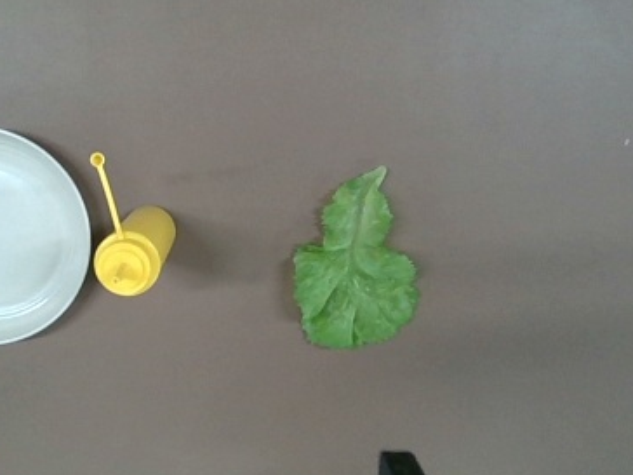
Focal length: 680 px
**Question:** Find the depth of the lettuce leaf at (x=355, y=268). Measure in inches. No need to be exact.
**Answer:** roughly 24 in

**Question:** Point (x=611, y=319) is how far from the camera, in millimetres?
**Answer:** roughly 677 mm

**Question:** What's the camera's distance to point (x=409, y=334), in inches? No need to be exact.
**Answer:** roughly 26 in

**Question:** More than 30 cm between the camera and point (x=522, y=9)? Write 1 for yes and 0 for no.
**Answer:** 1

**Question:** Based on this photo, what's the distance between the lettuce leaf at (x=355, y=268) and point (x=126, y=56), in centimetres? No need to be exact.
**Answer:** roughly 28 cm

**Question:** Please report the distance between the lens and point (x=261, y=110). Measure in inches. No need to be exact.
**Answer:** roughly 24 in

